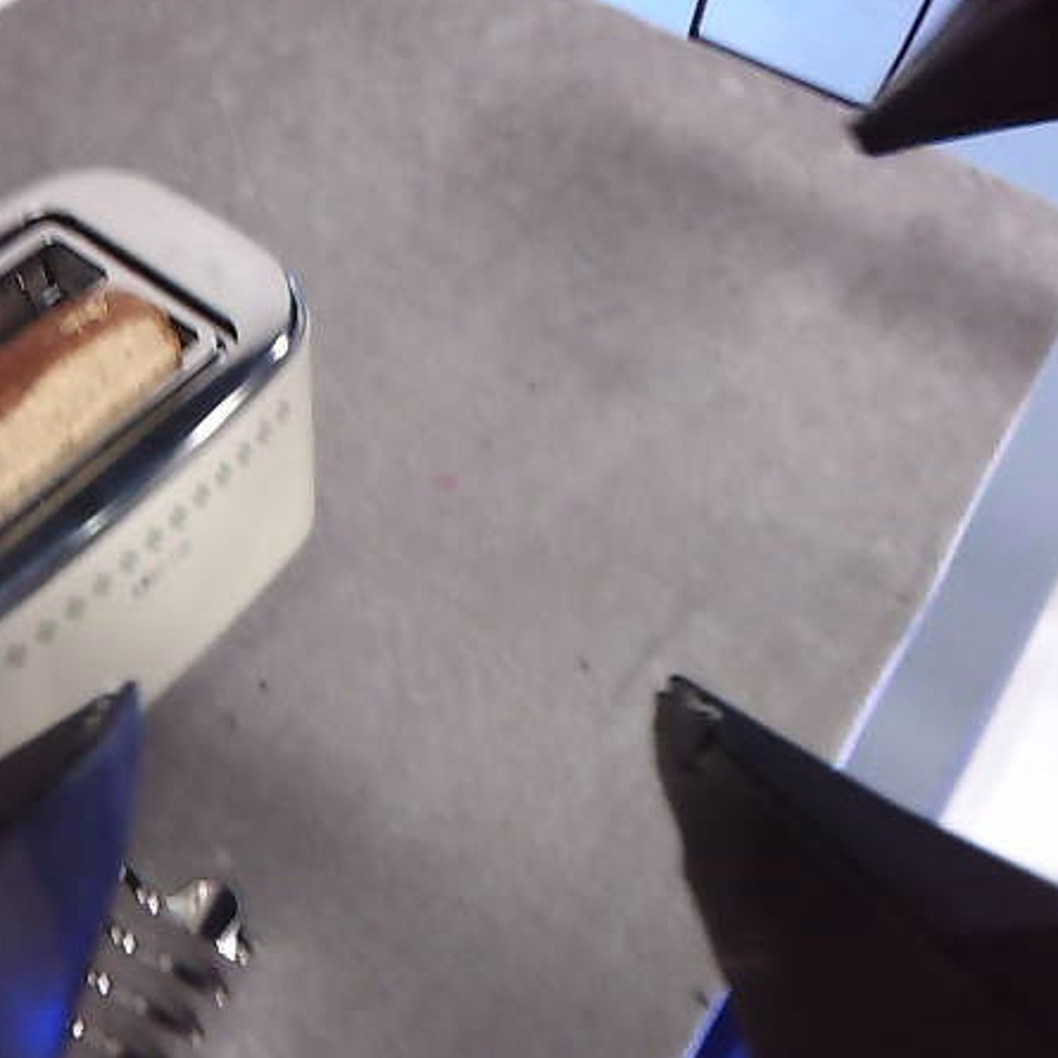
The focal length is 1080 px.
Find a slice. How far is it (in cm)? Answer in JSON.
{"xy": [53, 402], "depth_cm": 39.8}
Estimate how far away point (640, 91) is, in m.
0.82
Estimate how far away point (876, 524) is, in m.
0.62
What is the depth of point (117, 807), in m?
0.12
